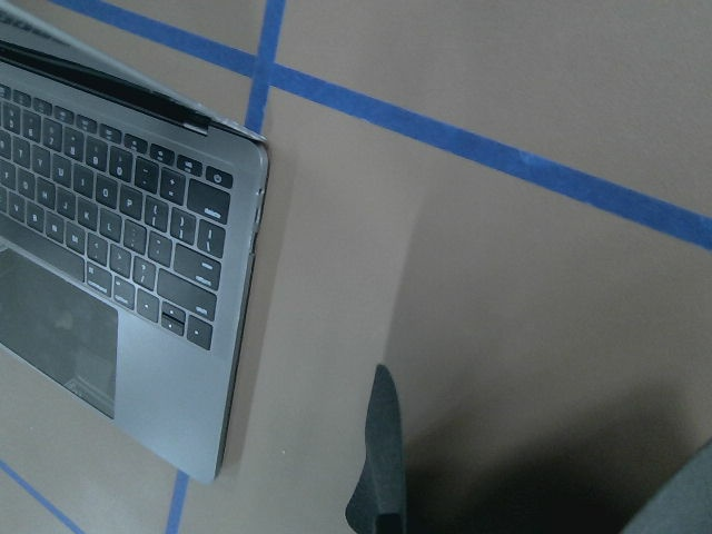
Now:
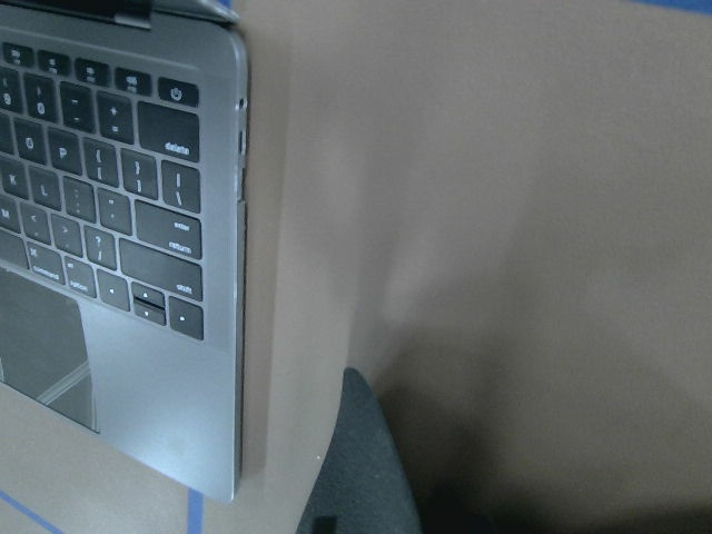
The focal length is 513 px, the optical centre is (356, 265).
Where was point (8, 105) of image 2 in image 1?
[95, 164]
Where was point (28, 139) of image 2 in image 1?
[105, 190]
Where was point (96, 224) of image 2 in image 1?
[144, 256]
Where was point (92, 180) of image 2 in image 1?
[147, 225]
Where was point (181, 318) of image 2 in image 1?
[196, 332]
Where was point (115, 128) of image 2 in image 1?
[171, 193]
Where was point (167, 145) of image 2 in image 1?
[206, 209]
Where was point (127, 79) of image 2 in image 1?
[185, 163]
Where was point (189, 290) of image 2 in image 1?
[205, 312]
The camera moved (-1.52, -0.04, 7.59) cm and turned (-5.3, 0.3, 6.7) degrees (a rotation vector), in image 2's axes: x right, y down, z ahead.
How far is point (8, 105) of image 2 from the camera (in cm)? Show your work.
Match in image 1: (95, 164)
Lens distortion: small
Corrected for the turn = (95, 164) rotated by (5.3, -0.3, -6.7) degrees = (73, 146)
Disparity in x = 73 − 8 = 65 px
Pixels from centre = 73 − 356 = -283 px
Depth = (focal length × move right − pixels from centre × move ahead) / disparity = (513 × (-1.52) − (-283) × 7.59) / 65 = (-779.76 − (-2147.97)) / 65 = 1368.21 / 65 = 21.0 cm
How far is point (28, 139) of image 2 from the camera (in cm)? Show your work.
Match in image 1: (105, 190)
Lens distortion: small
Corrected for the turn = (105, 190) rotated by (5.3, -0.3, -6.7) degrees = (88, 171)
Disparity in x = 88 − 28 = 60 px
Pixels from centre = 88 − 356 = -268 px
Depth = (focal length × move right − pixels from centre × move ahead) / disparity = (513 × (-1.52) − (-268) × 7.59) / 60 = (-779.76 − (-2034.12)) / 60 = 1254.36 / 60 = 20.9 cm
